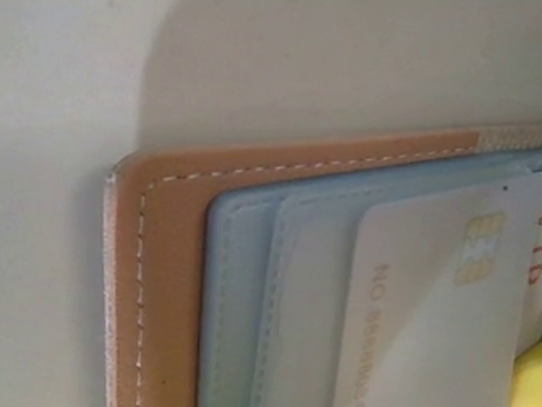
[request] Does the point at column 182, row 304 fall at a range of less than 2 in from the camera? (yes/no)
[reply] no
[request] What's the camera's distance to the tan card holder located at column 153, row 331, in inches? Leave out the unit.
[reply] 3.0
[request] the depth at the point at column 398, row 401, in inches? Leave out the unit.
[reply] 4.0
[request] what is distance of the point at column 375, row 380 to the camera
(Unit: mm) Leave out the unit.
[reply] 98
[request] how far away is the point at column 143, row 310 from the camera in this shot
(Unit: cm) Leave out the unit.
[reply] 7.6
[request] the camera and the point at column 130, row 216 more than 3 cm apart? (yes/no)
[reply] yes
